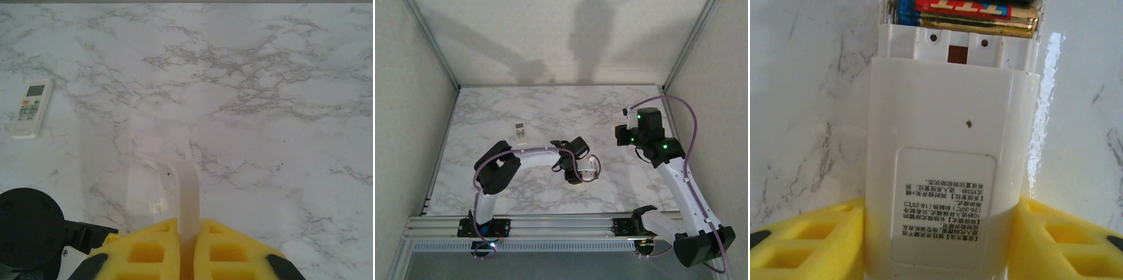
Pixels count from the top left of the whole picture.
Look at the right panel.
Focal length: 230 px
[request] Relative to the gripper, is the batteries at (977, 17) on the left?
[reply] no
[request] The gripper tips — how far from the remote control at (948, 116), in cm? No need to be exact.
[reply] 5 cm
